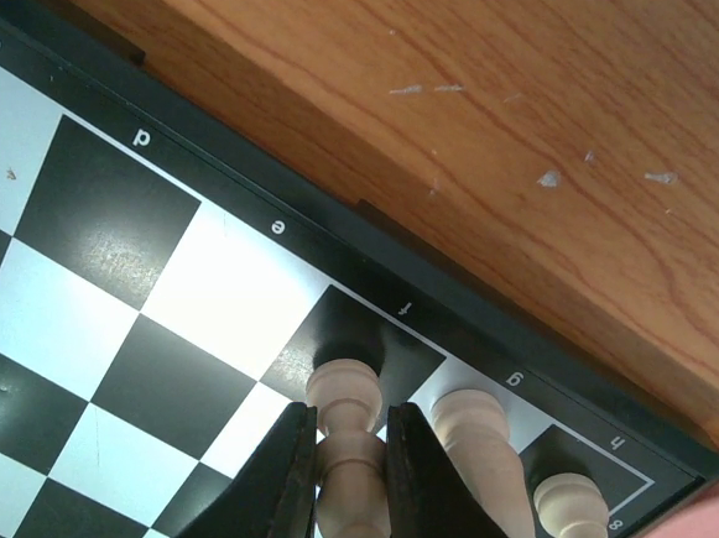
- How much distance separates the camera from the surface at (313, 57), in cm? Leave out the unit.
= 10.2
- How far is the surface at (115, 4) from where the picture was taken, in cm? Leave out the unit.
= 9.9
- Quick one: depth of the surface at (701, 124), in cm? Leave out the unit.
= 10.4
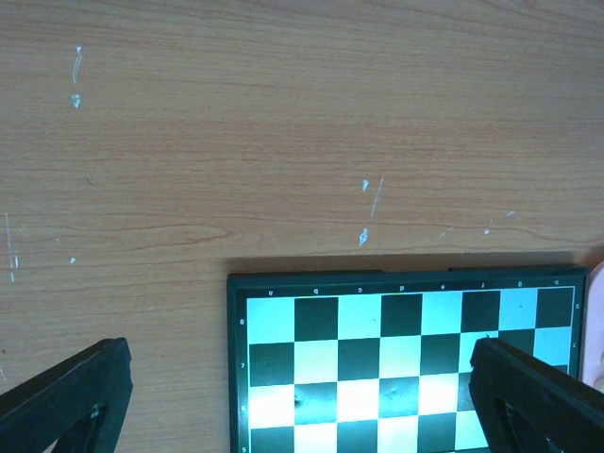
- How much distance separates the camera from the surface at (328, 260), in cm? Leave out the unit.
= 27.5
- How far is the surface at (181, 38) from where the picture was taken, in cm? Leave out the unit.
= 24.7
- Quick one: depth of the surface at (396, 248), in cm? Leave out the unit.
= 28.1
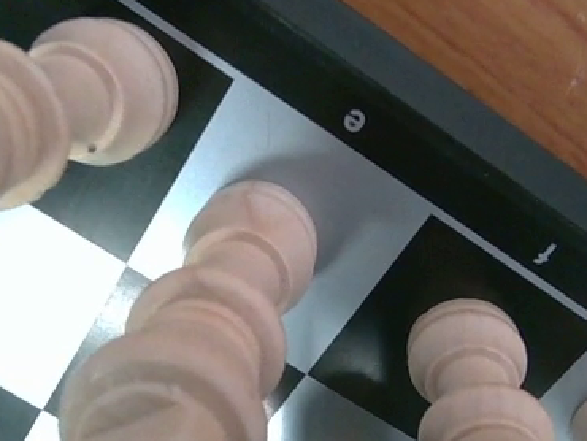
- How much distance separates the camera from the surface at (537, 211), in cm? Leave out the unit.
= 8.2
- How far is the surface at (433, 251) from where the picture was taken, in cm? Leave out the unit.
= 8.6
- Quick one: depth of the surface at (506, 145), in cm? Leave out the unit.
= 8.1
